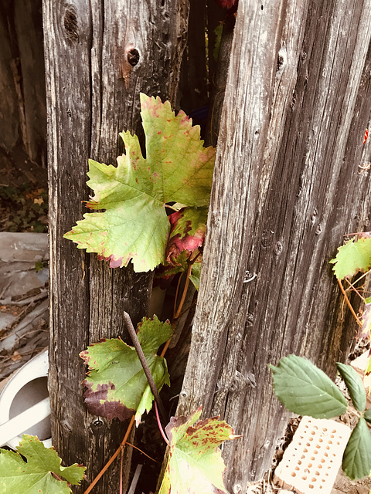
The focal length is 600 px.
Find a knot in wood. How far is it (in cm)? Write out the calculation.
Location: (71, 24)
Opposite edges: (69, 5), (73, 40)
Apparent span = √((73 − 69)² + (40 − 5)²) = 35 px
Actual span ≈ 2.8 cm
Distance from the camera = focal length × actual span / apparent span = 600 × 2.8 / 35 = 48.0 cm
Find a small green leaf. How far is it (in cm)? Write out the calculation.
Location: (125, 373)
Opposite edges: (94, 414), (167, 322)
Apparent span = √((167 − 94)² + (414 − 322)²) = 117 px
Actual span ≈ 11.5 cm
Distance from the camera = focal length × actual span / apparent span = 600 × 11.5 / 117 = 59.0 cm
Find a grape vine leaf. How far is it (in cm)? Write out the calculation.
Location: (144, 188)
Opposite edges: (103, 258), (188, 117)
Apparent span = √((188 − 103)² + (258 − 117)²) = 165 px
Actual span ≈ 14.0 cm
Distance from the camera = focal length × actual span / apparent span = 600 × 14.0 / 165 = 50.9 cm
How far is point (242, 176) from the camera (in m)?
0.495
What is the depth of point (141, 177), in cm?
51.9
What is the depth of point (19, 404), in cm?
72.7
